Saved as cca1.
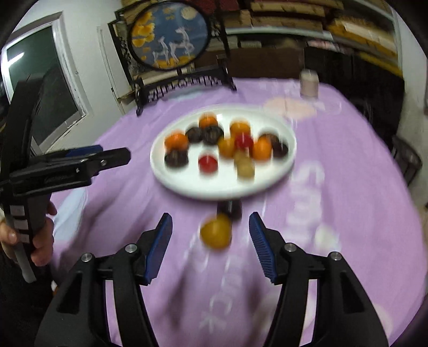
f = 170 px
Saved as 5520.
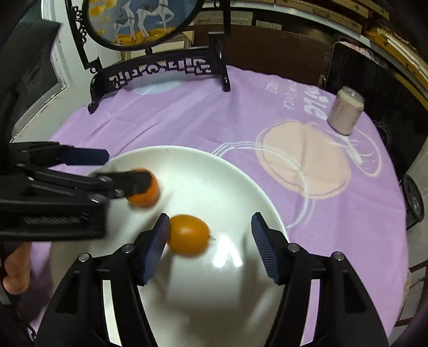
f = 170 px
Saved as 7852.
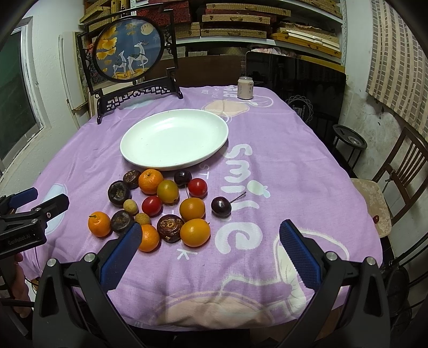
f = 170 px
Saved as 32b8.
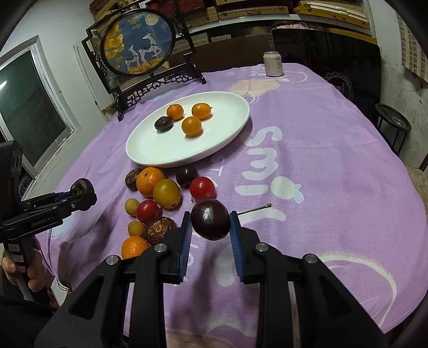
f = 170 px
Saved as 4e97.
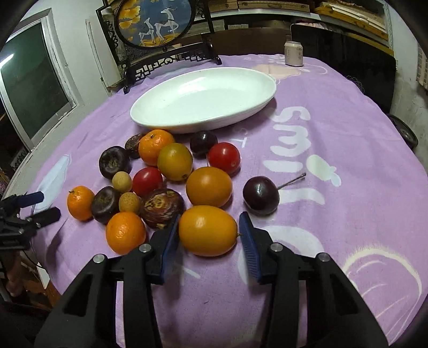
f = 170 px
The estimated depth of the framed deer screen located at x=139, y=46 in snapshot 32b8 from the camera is 44.5 cm.
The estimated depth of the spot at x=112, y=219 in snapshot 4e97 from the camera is 11.6 cm.
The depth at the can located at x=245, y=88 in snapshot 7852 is 57.3 cm.
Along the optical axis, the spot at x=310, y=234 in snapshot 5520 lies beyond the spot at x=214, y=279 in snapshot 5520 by 2.2 cm.
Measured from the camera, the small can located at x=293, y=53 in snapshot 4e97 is 37.1 cm away.
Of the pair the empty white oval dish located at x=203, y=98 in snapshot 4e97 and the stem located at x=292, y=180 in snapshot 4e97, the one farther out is the empty white oval dish.
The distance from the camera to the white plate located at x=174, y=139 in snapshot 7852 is 38.8 cm.
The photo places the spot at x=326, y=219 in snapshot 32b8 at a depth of 13.8 cm.
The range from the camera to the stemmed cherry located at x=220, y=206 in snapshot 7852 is 22.9 cm.
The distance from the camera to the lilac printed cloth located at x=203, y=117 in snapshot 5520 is 27.9 cm.
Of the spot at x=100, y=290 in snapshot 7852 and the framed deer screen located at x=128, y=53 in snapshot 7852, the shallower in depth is the spot at x=100, y=290 in snapshot 7852.
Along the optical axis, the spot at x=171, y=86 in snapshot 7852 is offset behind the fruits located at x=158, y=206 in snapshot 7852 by 42.8 cm.
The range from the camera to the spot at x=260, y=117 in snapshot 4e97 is 22.0 cm.
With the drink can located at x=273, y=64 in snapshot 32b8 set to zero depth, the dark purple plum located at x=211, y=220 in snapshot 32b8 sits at -32.6 cm.
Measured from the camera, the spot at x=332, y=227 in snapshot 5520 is 14.9 cm away.
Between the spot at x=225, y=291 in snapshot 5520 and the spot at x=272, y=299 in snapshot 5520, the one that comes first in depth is the spot at x=272, y=299 in snapshot 5520.
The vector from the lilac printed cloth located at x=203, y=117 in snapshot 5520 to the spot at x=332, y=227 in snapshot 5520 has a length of 26.2 cm.
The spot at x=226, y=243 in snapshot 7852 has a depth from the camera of 20.6 cm.
